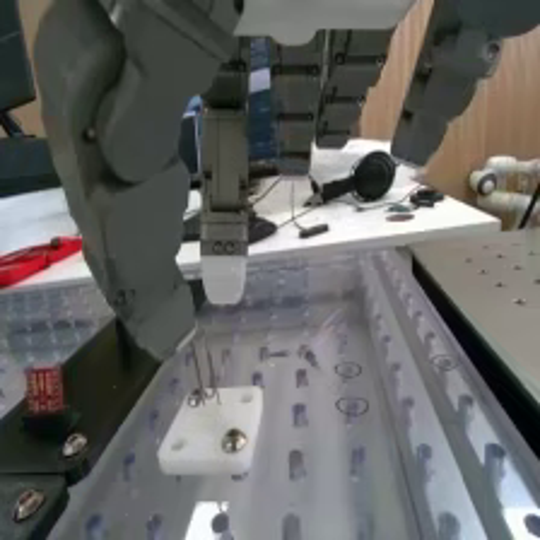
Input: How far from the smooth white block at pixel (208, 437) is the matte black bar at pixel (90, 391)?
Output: About 8.6 centimetres apart.
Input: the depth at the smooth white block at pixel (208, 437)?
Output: The camera is 13.9 centimetres from the smooth white block at pixel (208, 437).
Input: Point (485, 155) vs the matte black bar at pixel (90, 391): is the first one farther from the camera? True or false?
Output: true
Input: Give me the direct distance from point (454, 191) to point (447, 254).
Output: 229.1 centimetres or so.
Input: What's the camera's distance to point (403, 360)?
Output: 17.4 centimetres from the camera.
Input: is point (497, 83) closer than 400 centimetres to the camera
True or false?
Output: true
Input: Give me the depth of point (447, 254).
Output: Roughly 29.5 centimetres from the viewpoint.
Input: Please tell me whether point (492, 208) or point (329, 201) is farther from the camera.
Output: The farther one is point (492, 208).
